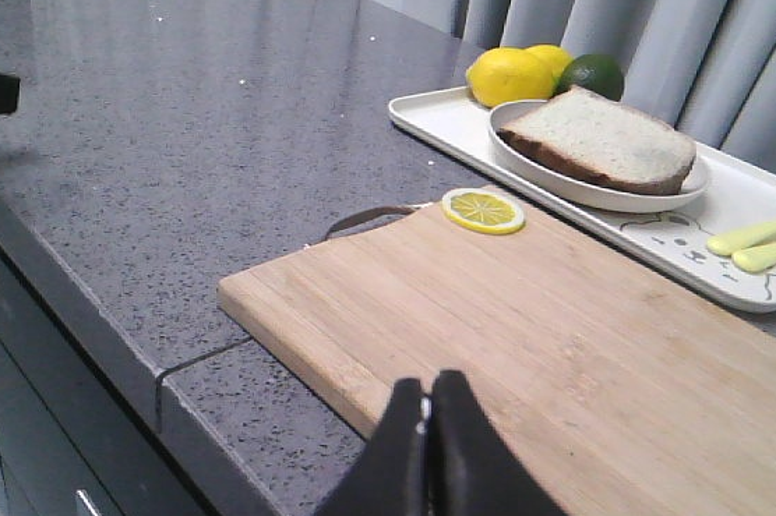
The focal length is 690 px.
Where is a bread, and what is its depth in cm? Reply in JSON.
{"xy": [588, 137], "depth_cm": 56.1}
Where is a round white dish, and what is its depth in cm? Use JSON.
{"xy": [575, 191], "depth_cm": 52.7}
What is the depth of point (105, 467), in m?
0.419
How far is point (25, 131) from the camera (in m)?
0.492
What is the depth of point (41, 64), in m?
0.601
